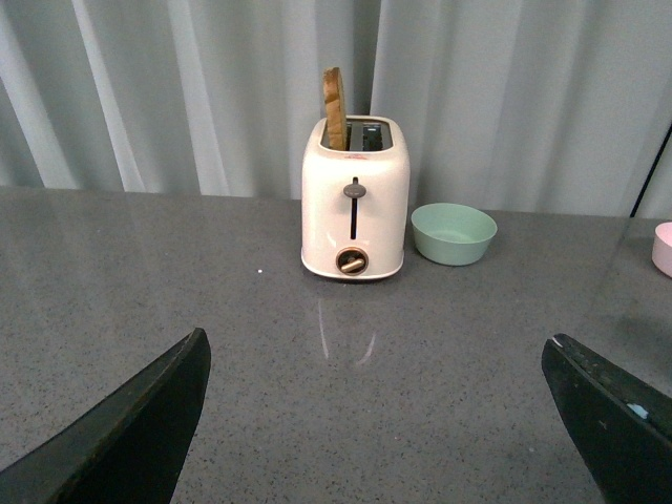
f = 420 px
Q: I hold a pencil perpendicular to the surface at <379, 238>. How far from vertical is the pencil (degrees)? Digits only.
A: 89
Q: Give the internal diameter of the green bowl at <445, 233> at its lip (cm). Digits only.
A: 11.9
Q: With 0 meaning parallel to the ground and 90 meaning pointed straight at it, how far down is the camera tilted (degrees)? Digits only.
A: 30
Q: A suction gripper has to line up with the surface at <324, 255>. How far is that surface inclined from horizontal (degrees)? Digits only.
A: 89
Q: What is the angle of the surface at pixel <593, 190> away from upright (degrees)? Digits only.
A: 3
